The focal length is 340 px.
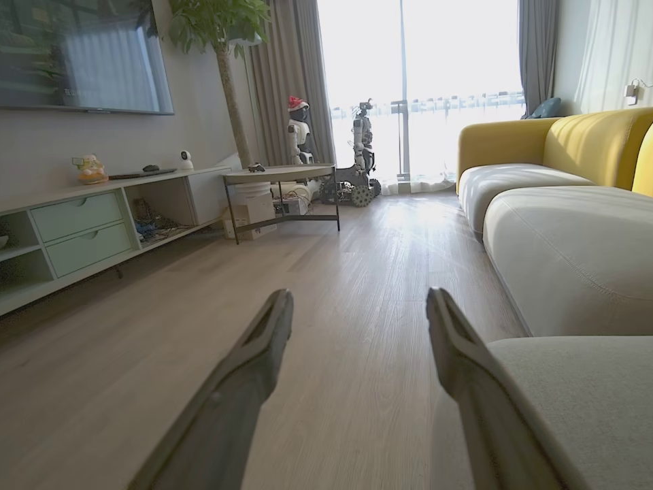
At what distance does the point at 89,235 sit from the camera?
5.170 feet

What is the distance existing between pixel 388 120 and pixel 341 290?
9.132ft

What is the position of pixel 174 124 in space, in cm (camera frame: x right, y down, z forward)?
(-109.2, -86.9, 252.4)

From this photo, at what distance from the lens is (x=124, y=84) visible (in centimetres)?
209.4

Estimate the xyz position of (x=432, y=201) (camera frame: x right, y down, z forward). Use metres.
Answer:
(0.989, -0.403, 3.067)

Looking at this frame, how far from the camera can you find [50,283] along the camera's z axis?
1430mm

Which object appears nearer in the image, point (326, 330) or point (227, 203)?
point (326, 330)

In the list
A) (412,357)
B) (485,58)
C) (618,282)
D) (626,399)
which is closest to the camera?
(626,399)

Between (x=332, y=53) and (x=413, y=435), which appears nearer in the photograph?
(x=413, y=435)

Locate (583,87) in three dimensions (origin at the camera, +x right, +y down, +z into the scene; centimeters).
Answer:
(195.9, -120.6, 236.6)

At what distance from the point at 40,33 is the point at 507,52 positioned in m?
3.590

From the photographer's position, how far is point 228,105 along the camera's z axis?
2.757 m

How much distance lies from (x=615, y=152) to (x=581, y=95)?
56.71 inches

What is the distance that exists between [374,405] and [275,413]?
238 mm

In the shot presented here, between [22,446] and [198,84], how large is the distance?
104.48 inches

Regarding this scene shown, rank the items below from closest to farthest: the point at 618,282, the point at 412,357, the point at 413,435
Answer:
1. the point at 618,282
2. the point at 413,435
3. the point at 412,357

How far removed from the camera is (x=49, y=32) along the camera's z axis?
1698 millimetres

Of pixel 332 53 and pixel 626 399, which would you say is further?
pixel 332 53

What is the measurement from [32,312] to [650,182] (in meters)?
2.644

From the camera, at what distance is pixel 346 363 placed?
3.165 ft

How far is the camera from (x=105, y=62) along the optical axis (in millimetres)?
1977

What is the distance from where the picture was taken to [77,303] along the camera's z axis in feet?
5.454

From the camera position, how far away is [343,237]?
221.0 cm
